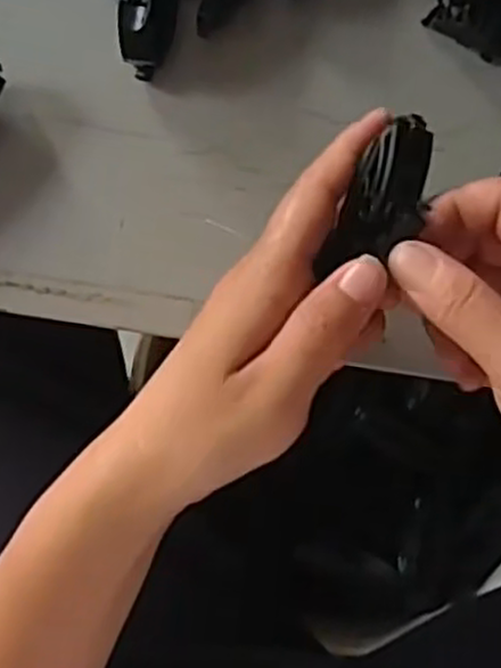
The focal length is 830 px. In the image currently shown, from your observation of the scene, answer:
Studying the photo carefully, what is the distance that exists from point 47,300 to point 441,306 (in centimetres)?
16.3

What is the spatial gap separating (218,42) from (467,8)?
10.4 cm

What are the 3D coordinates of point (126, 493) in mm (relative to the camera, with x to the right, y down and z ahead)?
(-39, 50, 273)

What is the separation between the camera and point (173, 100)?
0.33 meters

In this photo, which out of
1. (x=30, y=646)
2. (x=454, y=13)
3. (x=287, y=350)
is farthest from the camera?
(x=454, y=13)

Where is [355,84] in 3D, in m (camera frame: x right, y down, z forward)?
(0.044, -0.103, 0.330)

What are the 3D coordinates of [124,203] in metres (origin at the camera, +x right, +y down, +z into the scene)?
(-0.051, -0.054, 0.335)

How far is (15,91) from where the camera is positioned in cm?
33.5

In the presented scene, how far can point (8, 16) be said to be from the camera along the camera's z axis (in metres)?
0.34

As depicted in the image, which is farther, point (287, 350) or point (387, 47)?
point (387, 47)

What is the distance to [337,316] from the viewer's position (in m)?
0.26

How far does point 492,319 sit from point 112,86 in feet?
0.60

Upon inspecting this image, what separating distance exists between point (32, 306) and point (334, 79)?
0.15 m

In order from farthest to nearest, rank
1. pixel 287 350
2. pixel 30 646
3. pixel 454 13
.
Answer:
1. pixel 454 13
2. pixel 30 646
3. pixel 287 350

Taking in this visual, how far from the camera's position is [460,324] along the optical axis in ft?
0.82

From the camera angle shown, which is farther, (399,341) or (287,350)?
(399,341)

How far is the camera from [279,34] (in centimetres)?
33.1

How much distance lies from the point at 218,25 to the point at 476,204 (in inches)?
5.41

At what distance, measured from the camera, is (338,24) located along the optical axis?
330mm

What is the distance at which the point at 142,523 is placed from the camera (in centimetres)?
28.0

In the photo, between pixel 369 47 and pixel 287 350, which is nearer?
pixel 287 350

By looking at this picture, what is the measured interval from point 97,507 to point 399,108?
0.628 ft

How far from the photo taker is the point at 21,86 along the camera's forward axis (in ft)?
1.10
